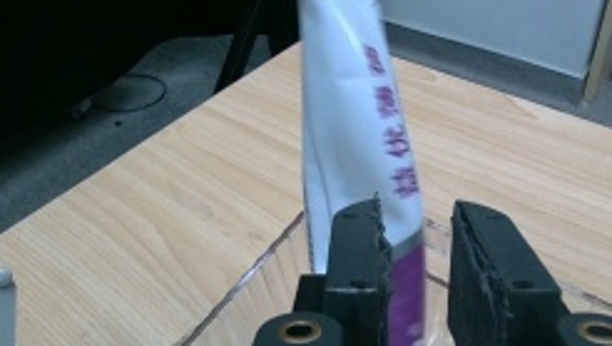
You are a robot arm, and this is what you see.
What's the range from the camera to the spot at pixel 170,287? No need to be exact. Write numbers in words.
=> Thirty centimetres.
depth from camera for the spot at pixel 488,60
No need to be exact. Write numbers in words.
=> One hundred forty-six centimetres.
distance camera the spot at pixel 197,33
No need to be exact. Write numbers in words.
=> One hundred seventy-three centimetres.
